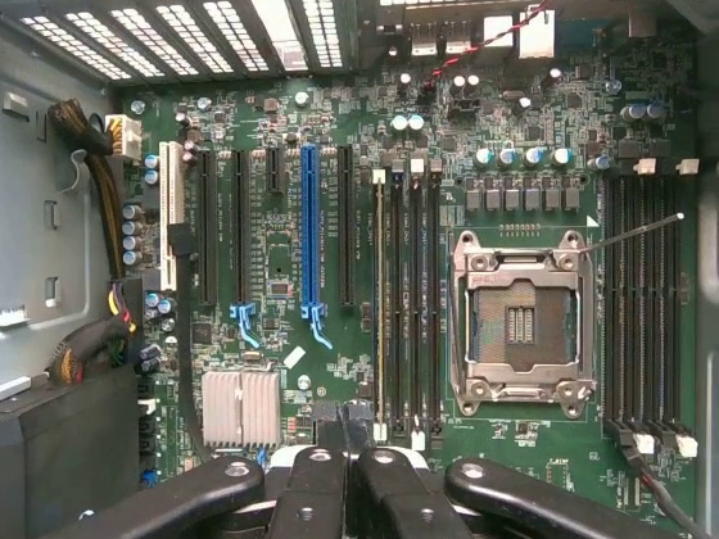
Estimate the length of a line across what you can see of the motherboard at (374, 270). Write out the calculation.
Real size: about 31.8 cm
Endpoints: (129, 269), (694, 272)
Size in pixels = sqrt((694 - 129)^2 + (272 - 269)^2) = 565 px
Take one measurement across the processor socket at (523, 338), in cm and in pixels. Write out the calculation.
Real size: about 8.3 cm
Endpoints: (523, 249), (523, 401)
Size in pixels = 401 - 249 = 152 px
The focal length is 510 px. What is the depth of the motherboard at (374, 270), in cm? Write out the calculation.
Distance = focal length * real size / size in pixels = 510 * 31.8 / 565 = 28.7 cm
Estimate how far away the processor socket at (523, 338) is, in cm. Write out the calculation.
Distance = focal length * real size / size in pixels = 510 * 8.3 / 152 = 27.8 cm
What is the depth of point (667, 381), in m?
0.266
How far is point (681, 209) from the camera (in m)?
0.268
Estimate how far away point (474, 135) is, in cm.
28.2
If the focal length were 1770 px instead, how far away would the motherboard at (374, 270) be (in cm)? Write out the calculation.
Distance = focal length * real size / size in pixels = 1770 * 31.8 / 565 = 99.6 cm
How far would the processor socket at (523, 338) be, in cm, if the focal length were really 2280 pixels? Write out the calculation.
Distance = focal length * real size / size in pixels = 2280 * 8.3 / 152 = 124.5 cm
